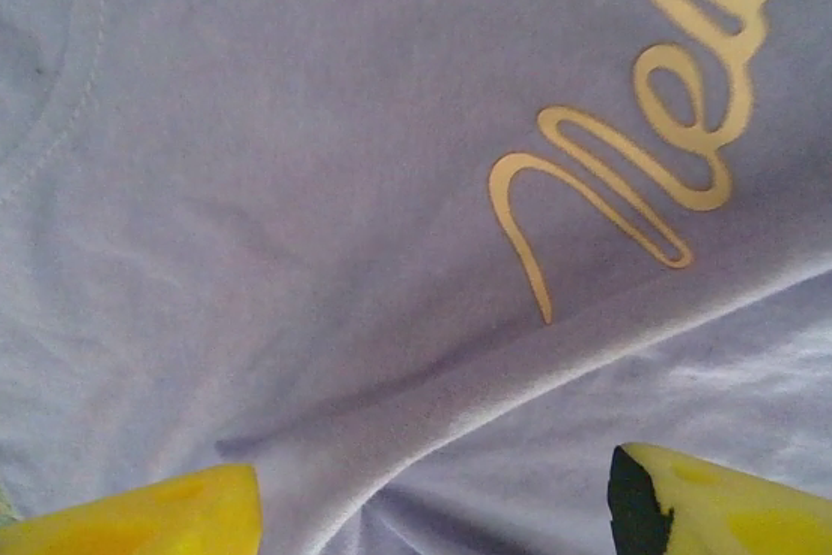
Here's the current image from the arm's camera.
- how to center the jaws on the yellow lettering at (613,181)? left or right, up or down, how much
Measure in centimetres. A rough figure will do.
- right: 3 cm and up: 4 cm
